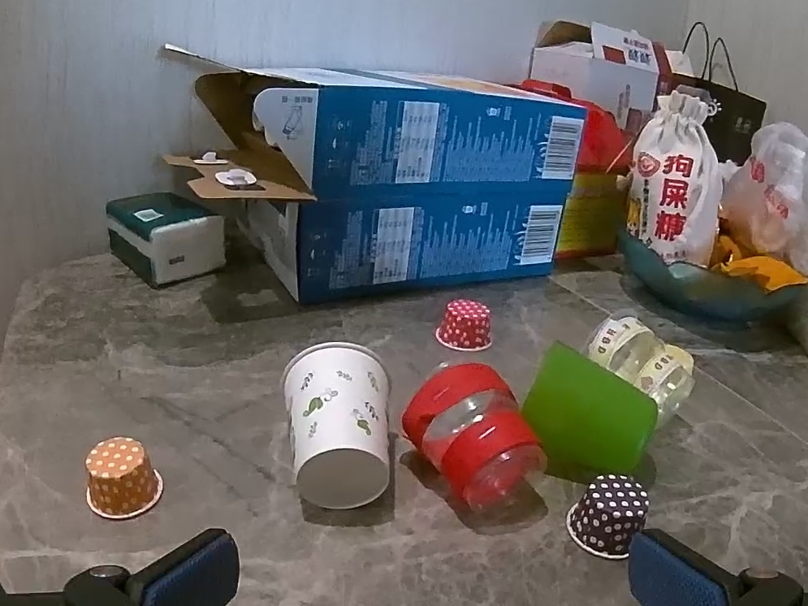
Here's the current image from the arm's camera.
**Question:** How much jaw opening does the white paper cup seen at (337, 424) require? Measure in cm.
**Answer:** The white paper cup seen at (337, 424) is roughly 5.6 cm across.

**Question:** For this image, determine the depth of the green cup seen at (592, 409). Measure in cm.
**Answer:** Relative to the camera, the green cup seen at (592, 409) sits at a depth of 36.3 cm.

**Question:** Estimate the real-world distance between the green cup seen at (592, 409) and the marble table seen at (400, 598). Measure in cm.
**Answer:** Measured point to point, the green cup seen at (592, 409) and the marble table seen at (400, 598) are 16.3 cm apart.

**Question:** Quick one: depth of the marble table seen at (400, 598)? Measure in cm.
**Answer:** The marble table seen at (400, 598) is at a depth of 29.5 cm.

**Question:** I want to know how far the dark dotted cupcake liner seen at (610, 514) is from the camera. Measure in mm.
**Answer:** The camera sees the dark dotted cupcake liner seen at (610, 514) at a depth of 321 mm.

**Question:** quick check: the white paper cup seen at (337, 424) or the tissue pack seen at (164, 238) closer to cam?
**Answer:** From the camera's viewpoint, the closer of the white paper cup seen at (337, 424) and the tissue pack seen at (164, 238) is the white paper cup.

